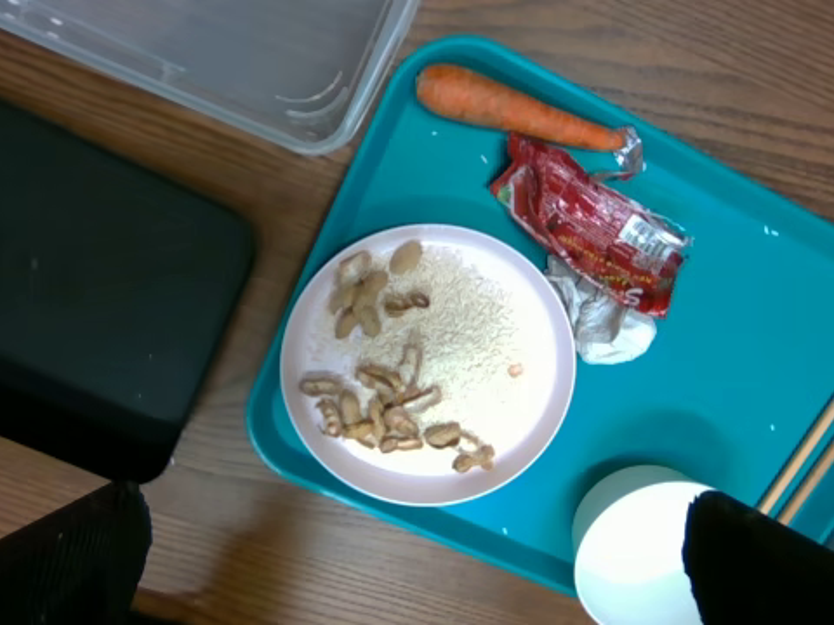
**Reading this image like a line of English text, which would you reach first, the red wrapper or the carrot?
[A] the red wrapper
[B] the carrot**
[B] the carrot

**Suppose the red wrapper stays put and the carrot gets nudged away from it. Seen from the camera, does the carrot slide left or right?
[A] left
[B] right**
[A] left

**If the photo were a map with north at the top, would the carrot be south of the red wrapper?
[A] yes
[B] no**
[B] no

